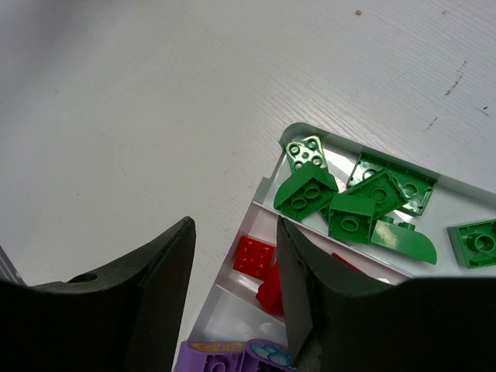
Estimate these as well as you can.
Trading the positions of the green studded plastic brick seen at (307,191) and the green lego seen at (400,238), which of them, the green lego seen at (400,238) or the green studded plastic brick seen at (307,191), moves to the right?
The green studded plastic brick.
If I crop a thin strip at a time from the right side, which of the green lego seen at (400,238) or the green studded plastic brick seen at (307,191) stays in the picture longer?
The green studded plastic brick.
